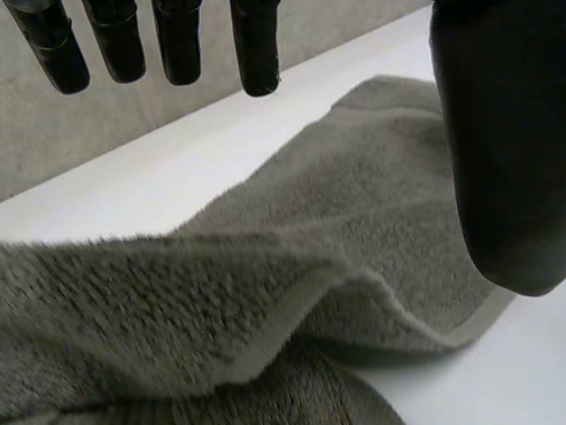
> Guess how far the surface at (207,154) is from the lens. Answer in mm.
588
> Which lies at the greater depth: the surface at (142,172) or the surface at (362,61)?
surface at (362,61)
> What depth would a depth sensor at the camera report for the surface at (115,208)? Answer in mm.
518
